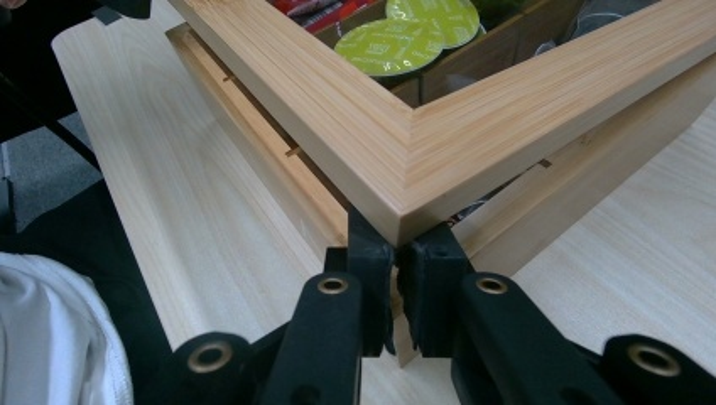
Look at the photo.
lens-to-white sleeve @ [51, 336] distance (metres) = 0.218
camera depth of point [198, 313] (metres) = 0.198
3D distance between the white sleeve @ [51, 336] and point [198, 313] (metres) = 0.101
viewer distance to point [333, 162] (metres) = 0.088
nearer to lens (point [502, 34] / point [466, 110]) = point [466, 110]
